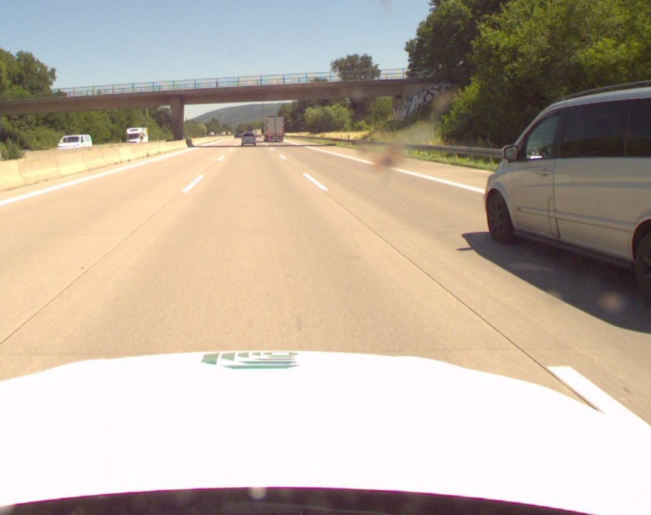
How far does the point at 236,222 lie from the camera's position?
33.1 ft

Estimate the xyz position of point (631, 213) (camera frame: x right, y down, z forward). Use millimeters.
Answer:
(2617, -436, 5680)

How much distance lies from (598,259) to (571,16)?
22.4 m

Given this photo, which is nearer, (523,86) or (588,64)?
(588,64)

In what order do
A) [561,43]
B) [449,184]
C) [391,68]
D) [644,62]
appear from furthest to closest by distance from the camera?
[391,68]
[561,43]
[644,62]
[449,184]

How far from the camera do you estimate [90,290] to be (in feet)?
18.8

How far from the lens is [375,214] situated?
11.1 meters

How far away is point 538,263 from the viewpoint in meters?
7.21

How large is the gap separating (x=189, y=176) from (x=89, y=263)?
1387cm

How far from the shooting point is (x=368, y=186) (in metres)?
16.3

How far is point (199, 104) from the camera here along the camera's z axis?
64.2 m

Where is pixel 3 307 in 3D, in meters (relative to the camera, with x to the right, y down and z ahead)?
(-2.88, 0.45, 5.15)

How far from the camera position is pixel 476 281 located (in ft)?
21.0

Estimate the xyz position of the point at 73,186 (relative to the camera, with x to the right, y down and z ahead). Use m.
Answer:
(-7.66, -2.05, 17.08)

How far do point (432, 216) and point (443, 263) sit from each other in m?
3.74

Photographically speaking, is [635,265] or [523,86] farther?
[523,86]

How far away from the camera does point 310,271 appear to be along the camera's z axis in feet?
21.7

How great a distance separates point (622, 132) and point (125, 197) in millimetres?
11214

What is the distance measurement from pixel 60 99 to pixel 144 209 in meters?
60.5

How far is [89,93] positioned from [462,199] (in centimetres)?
6024

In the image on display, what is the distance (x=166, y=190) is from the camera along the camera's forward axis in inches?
611

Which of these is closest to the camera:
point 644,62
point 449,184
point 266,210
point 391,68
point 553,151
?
point 553,151

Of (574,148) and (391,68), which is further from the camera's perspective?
(391,68)
